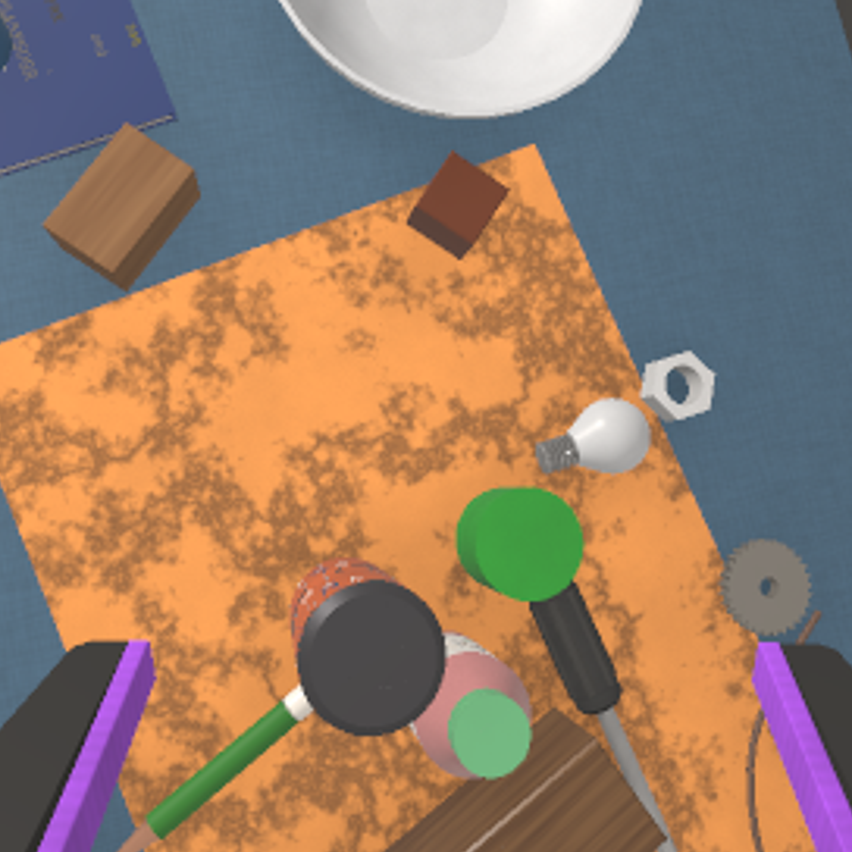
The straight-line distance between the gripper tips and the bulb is 0.367 metres.
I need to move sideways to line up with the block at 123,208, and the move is 0.149 metres to the left.
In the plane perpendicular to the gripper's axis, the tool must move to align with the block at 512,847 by 0.026 metres to the right and 0.283 metres down.
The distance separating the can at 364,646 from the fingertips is 0.240 metres.
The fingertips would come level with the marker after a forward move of 0.226 metres.
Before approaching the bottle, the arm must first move 0.009 metres to the right and 0.206 metres down.
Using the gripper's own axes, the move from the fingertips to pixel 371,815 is 0.038 metres to the left, 0.317 metres down and 0.234 metres forward.
